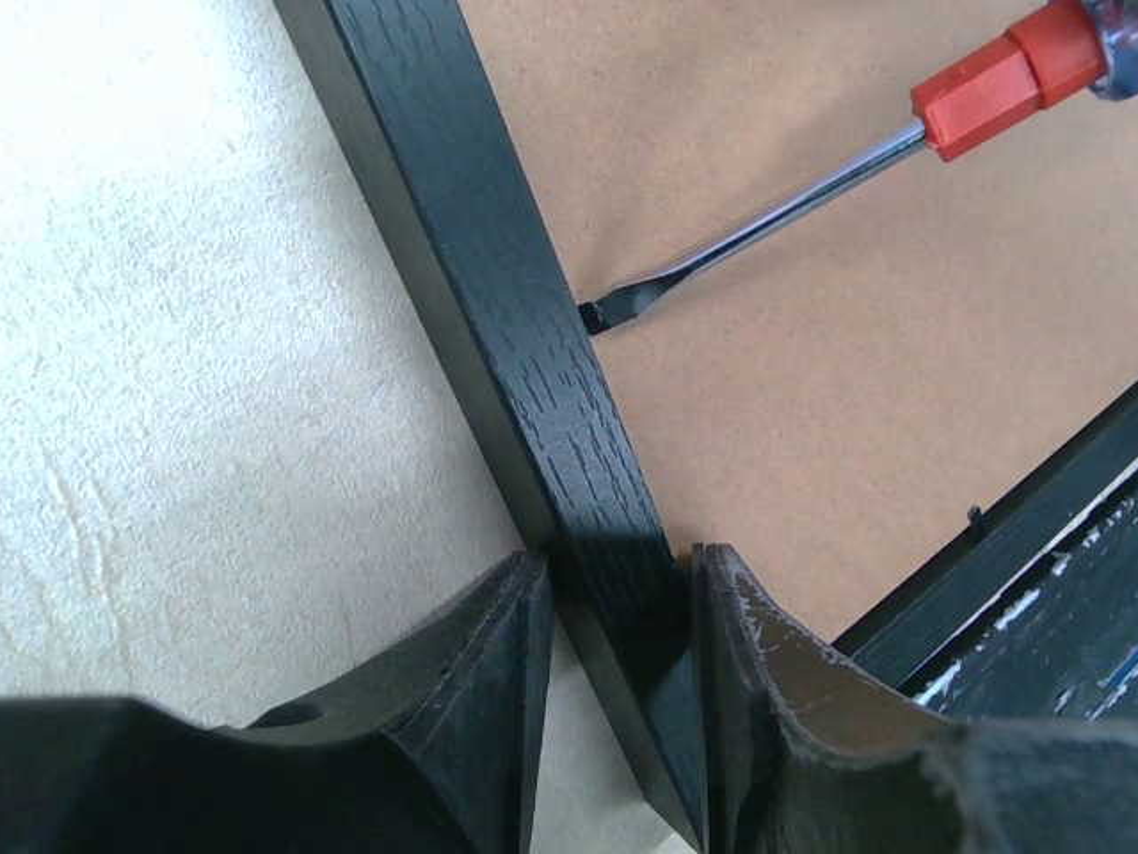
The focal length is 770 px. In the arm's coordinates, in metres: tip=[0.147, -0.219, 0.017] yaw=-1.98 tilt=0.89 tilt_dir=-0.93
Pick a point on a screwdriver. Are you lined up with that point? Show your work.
Screwdriver: pixel (1090, 45)
Going straight down, the gripper lands at: (625, 563)
Gap right in the picture ≈ 0.032 m
Gap up in the picture ≈ 0.080 m
Picture right, in the arm's axes = (cos(yaw), sin(yaw)) = (cos(-1.98), sin(-1.98)) = (-0.398, -0.917)
Picture up, in the arm's axes = (-sin(yaw), cos(yaw)) = (0.917, -0.398)
Move = gap right × picture right + gap up × picture up = 0.032 × (-0.398, -0.917) + 0.080 × (0.917, -0.398) = (0.061, -0.061) m
New position = tip + move = (0.147, -0.219) + (0.061, -0.061) = (0.208, -0.280) m
Length of the move = √(0.061² + (-0.061)²) = 0.086 m
Lined up (within 0.02 m)? 0.086 ≥ 0.02, so no
